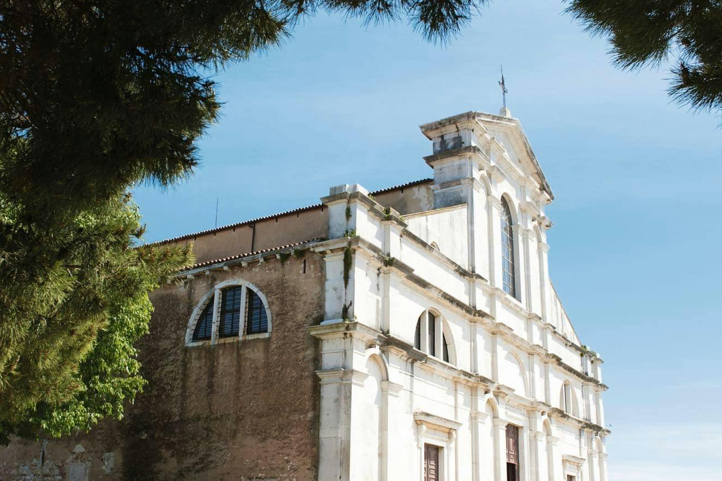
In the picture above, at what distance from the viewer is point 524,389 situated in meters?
25.9

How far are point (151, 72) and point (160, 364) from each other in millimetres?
15223

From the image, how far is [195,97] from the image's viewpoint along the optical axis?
22.3 ft

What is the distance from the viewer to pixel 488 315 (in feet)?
76.9

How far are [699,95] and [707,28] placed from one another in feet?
1.95

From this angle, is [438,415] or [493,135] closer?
[438,415]

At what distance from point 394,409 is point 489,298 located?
287 inches

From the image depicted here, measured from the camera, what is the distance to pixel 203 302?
20515 millimetres

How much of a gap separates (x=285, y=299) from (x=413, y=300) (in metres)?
3.41

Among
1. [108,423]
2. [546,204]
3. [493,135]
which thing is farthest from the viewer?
[546,204]

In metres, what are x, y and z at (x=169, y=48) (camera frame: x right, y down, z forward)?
(-1.68, -1.67, 6.86)

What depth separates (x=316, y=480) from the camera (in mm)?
16884

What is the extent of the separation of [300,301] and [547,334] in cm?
1261

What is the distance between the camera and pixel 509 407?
79.5 feet

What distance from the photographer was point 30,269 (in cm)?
727

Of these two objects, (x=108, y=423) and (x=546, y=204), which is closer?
(x=108, y=423)

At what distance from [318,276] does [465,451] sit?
6.77m

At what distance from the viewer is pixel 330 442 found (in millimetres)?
16845

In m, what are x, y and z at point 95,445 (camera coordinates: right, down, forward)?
(-7.32, 5.64, 20.99)

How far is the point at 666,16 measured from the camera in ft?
21.9

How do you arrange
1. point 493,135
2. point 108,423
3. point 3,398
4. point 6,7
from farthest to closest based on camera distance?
point 493,135
point 108,423
point 3,398
point 6,7

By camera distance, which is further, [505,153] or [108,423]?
[505,153]

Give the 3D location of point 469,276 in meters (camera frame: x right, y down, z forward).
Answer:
(3.19, 1.06, 23.20)
